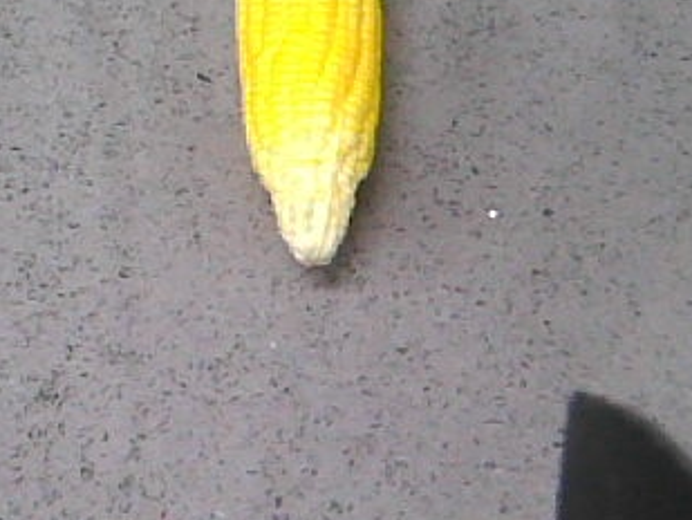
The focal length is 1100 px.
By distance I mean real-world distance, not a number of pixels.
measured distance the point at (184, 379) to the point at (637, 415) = 12.7 cm
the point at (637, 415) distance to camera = 32.6 cm
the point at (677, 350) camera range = 34.0 cm
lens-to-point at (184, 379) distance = 31.7 cm
